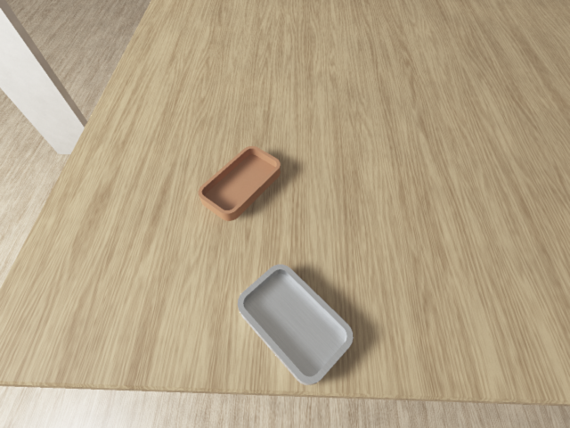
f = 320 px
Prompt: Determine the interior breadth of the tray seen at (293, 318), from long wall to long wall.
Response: Around 42 mm

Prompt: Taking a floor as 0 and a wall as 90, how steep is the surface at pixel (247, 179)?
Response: Around 0 degrees

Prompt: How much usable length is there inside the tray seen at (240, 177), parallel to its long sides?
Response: Around 72 mm

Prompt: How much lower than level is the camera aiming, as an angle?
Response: Around 58 degrees

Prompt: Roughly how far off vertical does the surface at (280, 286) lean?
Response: Around 90 degrees

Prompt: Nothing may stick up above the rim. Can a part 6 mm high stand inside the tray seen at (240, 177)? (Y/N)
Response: Y

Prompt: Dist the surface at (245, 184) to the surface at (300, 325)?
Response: Around 140 mm

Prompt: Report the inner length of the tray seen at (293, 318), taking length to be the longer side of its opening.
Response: Around 72 mm

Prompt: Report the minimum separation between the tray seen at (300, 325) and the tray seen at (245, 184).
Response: Around 62 mm

